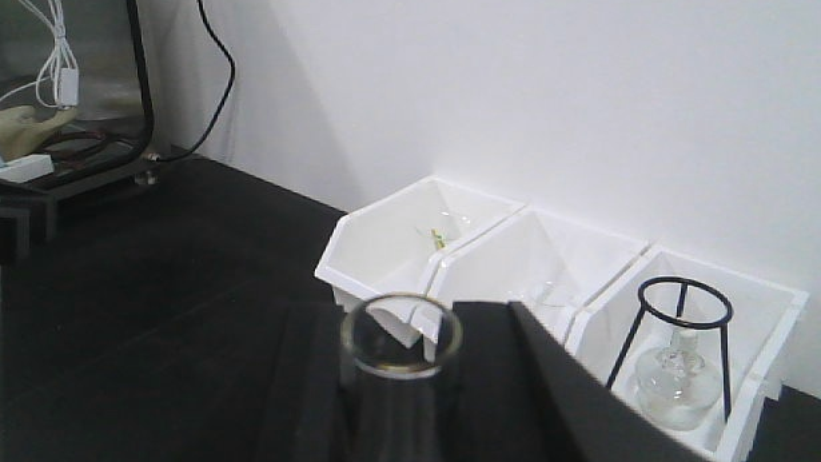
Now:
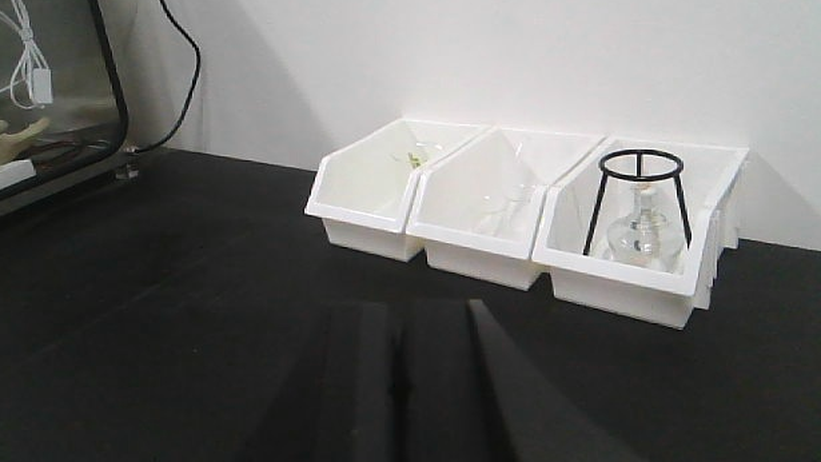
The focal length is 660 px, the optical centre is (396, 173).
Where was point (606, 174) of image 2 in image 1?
[644, 308]
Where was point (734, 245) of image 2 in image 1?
[777, 395]
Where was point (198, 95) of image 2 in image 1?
[228, 108]
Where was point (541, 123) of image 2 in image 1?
[580, 214]
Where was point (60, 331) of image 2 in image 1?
[43, 375]
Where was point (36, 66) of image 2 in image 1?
[65, 65]
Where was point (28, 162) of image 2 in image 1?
[47, 157]
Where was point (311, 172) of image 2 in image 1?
[333, 212]
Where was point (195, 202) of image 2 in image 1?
[208, 227]
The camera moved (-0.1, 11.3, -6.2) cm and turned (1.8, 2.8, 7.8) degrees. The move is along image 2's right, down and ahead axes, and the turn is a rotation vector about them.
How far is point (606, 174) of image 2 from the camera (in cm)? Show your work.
Same point in image 1: (644, 308)
Lens distortion: small
Corrected for the turn = (644, 308) rotated by (-1.8, -2.8, -7.8) degrees = (626, 295)
Parallax in y = 295 − 174 = 121 px
Pixels from centre = 295 − 173 = 122 px
Depth = (focal length × move down − pixels from centre × move ahead) ÷ parallax = (660 × 11.3 − 122 × (-6.2)) ÷ 121 = (7458 − (-756.4)) ÷ 121 = 8214.4 ÷ 121 = 67.9 cm
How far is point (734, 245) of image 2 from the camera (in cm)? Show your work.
Same point in image 1: (777, 395)
Lens distortion: small
Corrected for the turn = (777, 395) rotated by (-1.8, -2.8, -7.8) degrees = (766, 361)
Parallax in y = 361 − 245 = 116 px
Pixels from centre = 361 − 173 = 188 px
Depth = (focal length × move down − pixels from centre × move ahead) ÷ parallax = (660 × 11.3 − 188 × (-6.2)) ÷ 116 = (7458 − (-1165.6)) ÷ 116 = 8623.6 ÷ 116 = 74.3 cm
